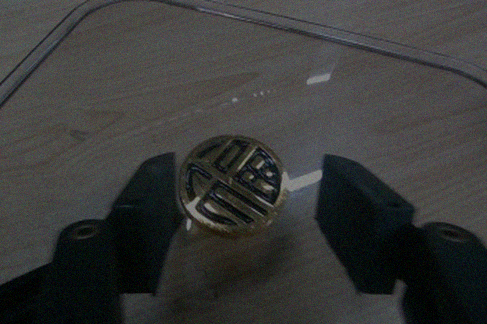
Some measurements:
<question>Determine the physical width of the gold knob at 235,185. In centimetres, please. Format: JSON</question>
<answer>{"result_cm": 3.2}</answer>
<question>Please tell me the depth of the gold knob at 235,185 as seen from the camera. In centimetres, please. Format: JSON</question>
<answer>{"result_cm": 9.0}</answer>
